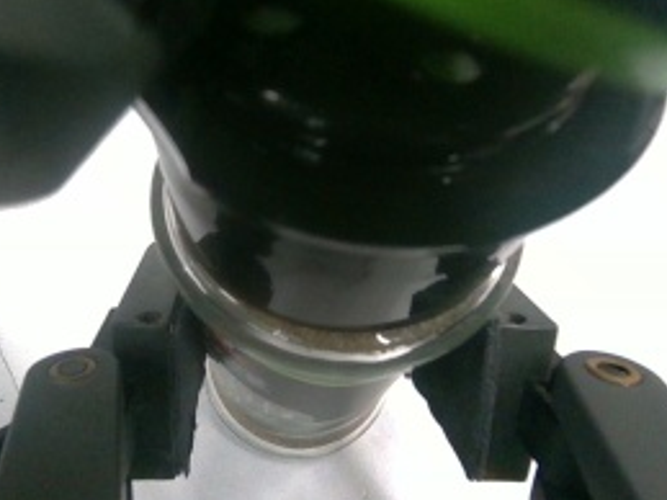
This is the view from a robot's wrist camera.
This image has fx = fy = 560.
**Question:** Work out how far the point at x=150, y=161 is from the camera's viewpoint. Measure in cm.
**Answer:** approximately 15.2cm

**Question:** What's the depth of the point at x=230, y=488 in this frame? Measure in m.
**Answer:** approximately 0.119m

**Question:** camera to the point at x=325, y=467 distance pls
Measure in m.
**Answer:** approximately 0.123m

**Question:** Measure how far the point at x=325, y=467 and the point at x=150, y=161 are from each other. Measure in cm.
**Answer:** approximately 9.3cm

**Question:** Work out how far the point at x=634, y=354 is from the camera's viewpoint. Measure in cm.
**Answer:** approximately 14.6cm

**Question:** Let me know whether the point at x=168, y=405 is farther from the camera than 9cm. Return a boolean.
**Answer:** false

